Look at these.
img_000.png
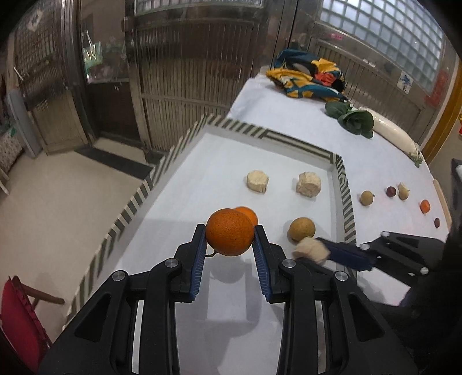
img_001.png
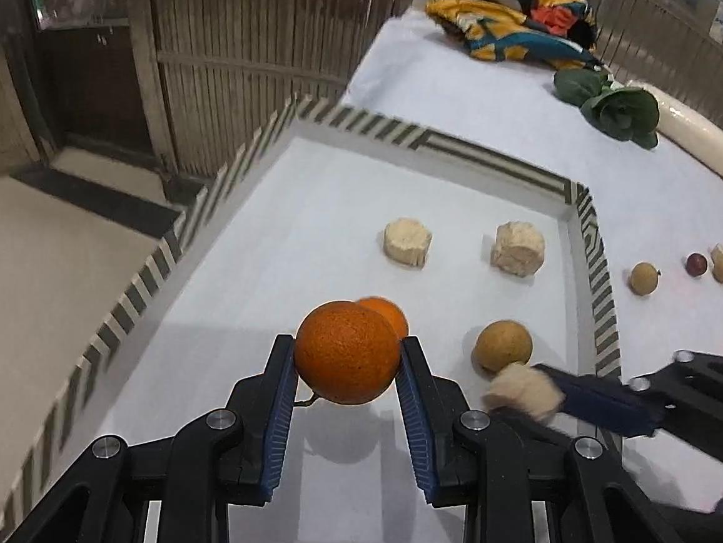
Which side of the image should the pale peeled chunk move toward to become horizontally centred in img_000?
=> Left
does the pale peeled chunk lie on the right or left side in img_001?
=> Right
